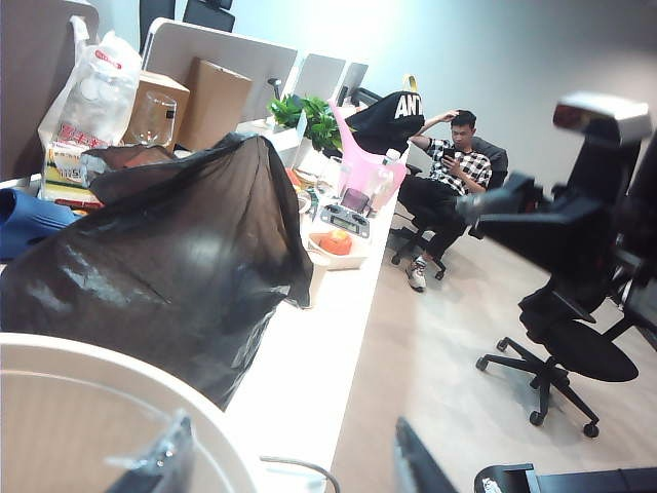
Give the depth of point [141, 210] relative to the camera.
38.6 centimeters
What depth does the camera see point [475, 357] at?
276.0 centimeters
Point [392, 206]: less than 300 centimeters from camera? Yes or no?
yes
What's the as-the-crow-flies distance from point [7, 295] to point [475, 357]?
267.6 centimeters
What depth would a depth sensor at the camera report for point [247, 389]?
66.6 centimeters
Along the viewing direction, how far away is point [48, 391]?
26.1 centimeters
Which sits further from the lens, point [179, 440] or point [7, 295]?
point [7, 295]
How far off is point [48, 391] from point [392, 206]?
158.1 centimeters
